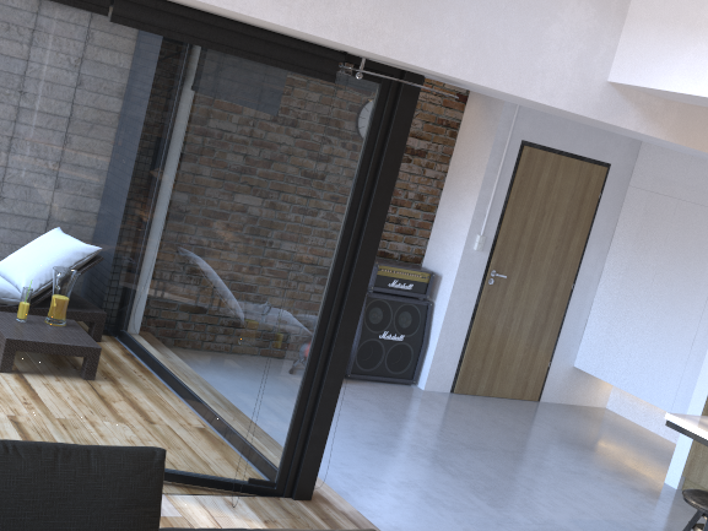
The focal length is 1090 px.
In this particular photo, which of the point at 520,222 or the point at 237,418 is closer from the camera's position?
the point at 237,418

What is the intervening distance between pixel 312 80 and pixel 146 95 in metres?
0.72

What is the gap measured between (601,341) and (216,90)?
558 centimetres

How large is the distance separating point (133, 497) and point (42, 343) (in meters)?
1.69

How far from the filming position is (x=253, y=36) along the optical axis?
14.2 ft

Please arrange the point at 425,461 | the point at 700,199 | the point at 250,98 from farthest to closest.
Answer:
the point at 700,199
the point at 425,461
the point at 250,98

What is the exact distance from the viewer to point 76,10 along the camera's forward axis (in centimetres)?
447

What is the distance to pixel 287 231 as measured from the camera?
488 cm

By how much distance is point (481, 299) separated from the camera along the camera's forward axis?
8826 millimetres

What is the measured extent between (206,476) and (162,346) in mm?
663

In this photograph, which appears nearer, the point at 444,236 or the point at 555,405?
the point at 444,236

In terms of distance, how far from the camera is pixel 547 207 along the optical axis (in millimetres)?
8935

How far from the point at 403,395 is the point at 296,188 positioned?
3891mm

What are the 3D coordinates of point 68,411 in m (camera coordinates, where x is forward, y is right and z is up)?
(4.80, -1.27, -0.65)

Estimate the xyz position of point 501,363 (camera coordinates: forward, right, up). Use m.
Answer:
(9.11, 1.23, -0.82)

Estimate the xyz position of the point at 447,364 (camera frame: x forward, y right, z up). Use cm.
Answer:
(883, 76, -81)

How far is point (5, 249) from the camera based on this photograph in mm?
4592

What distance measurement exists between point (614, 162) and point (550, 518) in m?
3.77

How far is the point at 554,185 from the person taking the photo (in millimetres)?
8907

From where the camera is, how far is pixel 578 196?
9.07m

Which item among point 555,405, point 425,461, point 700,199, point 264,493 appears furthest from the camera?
point 555,405

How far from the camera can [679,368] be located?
340 inches

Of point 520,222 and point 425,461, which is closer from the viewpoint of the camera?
point 425,461
